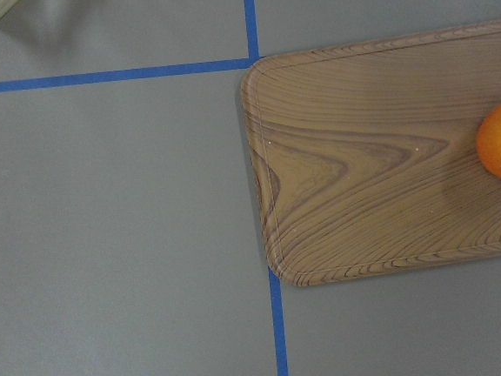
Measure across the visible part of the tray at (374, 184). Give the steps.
True size ≈ 21.4 cm
Opposite edges: (376, 40), (411, 267)
Size in pixels = √((411 − 376)² + (267 − 40)²) = 230 px
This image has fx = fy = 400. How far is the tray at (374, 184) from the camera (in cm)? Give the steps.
Depth = focal length × true size ÷ size in pixels = 400 × 21.4 ÷ 230 = 37.2 cm
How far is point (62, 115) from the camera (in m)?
0.397
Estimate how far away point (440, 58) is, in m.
0.379
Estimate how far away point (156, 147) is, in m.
0.394
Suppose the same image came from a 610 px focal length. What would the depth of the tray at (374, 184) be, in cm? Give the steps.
Depth = focal length × true size ÷ size in pixels = 610 × 21.4 ÷ 230 = 56.8 cm
